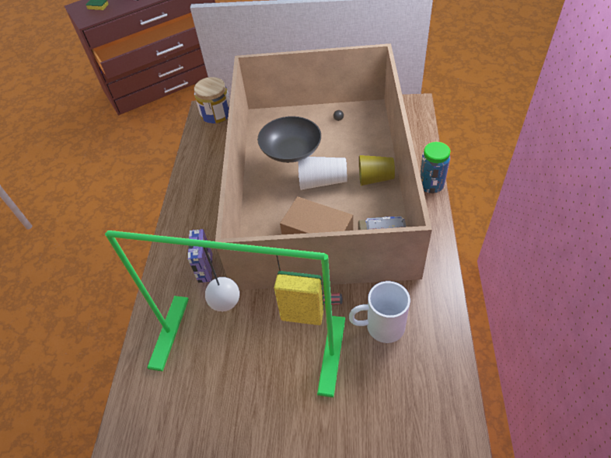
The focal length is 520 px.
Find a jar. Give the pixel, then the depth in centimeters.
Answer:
(434, 167), 114.2 centimeters

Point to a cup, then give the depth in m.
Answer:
(321, 171), 1.192 m

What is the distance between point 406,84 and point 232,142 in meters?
0.79

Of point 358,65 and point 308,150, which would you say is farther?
point 358,65

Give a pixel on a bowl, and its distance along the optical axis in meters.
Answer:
(289,139), 1.243 meters

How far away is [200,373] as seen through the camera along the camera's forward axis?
3.221 ft

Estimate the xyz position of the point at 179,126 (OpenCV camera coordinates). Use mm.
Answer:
(-670, -545, 2744)

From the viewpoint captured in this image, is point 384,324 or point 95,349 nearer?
point 384,324

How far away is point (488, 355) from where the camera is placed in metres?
1.85

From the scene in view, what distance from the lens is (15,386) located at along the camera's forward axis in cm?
190.5

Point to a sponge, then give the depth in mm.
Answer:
[299,297], 765 mm

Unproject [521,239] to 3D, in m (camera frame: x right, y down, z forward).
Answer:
(0.650, 0.031, 1.549)

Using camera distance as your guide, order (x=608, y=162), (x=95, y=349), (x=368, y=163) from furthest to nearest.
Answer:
(x=95, y=349)
(x=368, y=163)
(x=608, y=162)

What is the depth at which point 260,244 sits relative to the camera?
3.166ft

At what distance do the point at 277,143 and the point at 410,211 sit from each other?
35.7 centimetres

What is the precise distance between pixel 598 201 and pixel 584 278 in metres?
0.18

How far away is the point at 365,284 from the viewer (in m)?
1.08

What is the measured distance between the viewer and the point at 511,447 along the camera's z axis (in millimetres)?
1655

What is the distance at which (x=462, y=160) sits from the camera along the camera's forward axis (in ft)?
8.02

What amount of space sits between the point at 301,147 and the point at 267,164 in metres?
0.13

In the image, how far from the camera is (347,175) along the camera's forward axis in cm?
126.8
